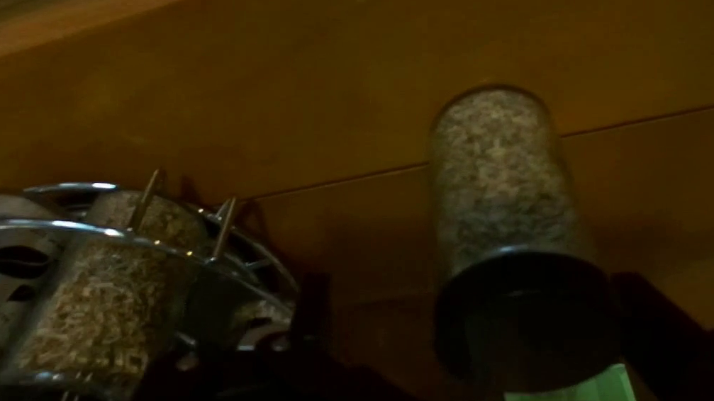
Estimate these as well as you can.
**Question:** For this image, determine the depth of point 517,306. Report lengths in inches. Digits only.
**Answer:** 4.9

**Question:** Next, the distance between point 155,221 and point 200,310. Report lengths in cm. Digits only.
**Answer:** 3.7

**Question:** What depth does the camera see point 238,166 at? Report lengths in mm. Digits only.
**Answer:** 206

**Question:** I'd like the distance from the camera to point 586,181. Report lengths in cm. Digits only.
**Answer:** 19.6

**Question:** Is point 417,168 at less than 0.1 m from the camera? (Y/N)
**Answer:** N.

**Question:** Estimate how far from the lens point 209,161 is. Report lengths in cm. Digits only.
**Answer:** 20.6

